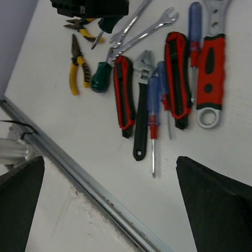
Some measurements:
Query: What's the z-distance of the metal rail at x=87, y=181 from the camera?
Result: Roughly 43.4 centimeters from the viewpoint.
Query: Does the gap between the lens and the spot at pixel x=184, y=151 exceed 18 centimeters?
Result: Yes
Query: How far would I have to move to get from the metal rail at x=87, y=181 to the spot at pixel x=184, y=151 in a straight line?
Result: The distance is about 20.5 centimeters.
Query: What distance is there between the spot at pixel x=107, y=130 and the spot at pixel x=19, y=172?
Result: 31.7 centimeters or so.
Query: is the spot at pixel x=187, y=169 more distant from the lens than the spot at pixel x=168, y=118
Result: No
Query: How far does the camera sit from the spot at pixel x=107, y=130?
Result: Depth: 42.5 centimeters.
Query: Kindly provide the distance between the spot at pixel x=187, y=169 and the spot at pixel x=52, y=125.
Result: Close to 45.7 centimeters.
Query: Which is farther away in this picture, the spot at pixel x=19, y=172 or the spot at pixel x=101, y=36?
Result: The spot at pixel x=101, y=36, by depth.
